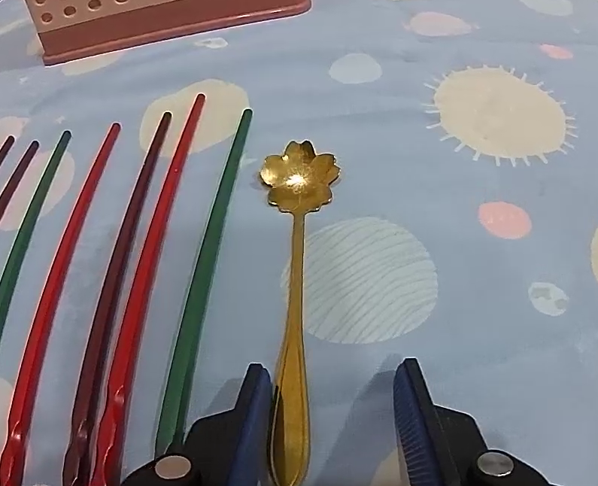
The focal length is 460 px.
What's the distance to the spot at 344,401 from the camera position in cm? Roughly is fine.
12
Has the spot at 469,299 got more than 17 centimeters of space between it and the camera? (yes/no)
no
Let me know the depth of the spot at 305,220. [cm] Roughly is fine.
16
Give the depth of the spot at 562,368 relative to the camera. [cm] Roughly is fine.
12
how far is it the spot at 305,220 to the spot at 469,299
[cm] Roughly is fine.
6
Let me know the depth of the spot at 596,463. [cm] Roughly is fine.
10
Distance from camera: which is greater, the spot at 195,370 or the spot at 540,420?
spot at 195,370
